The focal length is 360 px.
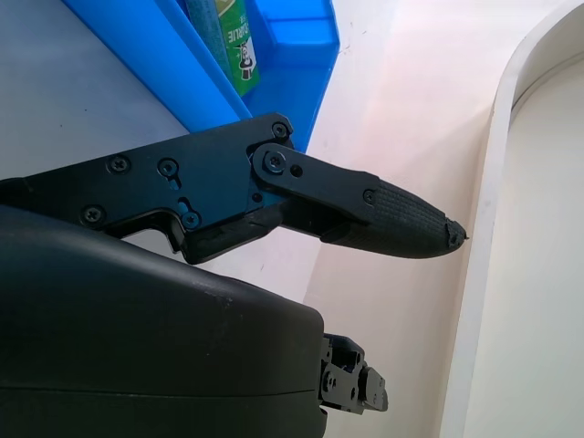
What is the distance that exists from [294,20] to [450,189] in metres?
0.529

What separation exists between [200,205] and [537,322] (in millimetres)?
697

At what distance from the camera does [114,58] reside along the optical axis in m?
0.217

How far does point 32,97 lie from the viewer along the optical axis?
0.590 ft

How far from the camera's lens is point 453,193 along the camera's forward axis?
73.3 cm

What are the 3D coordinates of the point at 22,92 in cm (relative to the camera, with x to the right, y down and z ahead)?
(-13.7, -6.3, 17.6)

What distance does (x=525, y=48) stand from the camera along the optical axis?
637 millimetres

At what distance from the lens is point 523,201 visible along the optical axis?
672 mm

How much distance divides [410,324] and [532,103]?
0.509m

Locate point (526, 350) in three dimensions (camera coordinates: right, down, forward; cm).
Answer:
(38.0, 22.0, 59.6)

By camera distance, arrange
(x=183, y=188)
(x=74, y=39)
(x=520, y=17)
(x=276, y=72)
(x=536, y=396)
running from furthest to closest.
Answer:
(x=520, y=17) → (x=536, y=396) → (x=276, y=72) → (x=74, y=39) → (x=183, y=188)

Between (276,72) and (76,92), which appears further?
(276,72)

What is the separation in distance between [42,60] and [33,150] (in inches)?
1.80

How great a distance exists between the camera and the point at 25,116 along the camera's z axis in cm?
17.8

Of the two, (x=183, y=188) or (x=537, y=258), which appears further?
(x=537, y=258)

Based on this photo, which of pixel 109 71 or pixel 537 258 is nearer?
pixel 109 71

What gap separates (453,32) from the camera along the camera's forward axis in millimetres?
838

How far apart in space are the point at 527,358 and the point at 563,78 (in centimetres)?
55.0

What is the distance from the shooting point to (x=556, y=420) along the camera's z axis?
21.57 inches

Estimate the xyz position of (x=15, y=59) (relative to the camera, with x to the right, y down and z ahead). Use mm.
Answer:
(-137, -77, 171)

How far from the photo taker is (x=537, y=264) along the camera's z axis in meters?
0.632

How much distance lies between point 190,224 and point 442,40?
94.3 centimetres

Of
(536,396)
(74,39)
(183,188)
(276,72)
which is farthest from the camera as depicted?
(536,396)
